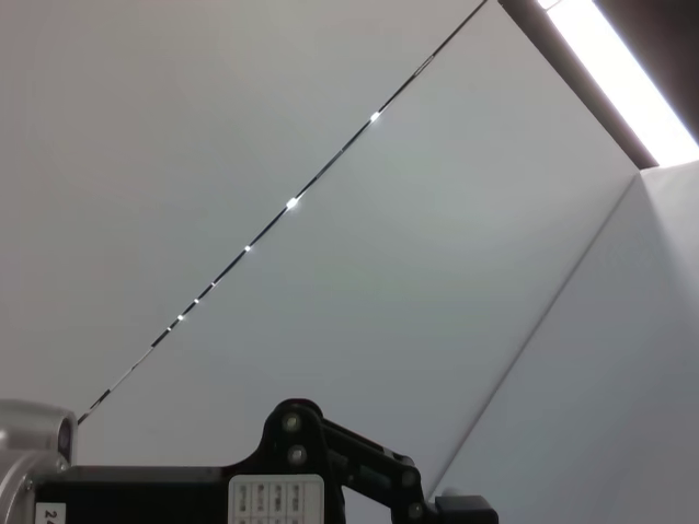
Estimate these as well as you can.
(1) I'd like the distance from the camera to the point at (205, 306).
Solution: ~74.5cm
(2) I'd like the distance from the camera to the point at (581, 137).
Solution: ~96.3cm
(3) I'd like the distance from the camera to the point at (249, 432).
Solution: ~74.6cm
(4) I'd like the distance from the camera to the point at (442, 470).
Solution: ~82.7cm
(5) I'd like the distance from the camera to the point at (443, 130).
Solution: ~88.0cm
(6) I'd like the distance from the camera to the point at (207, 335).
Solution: ~74.2cm
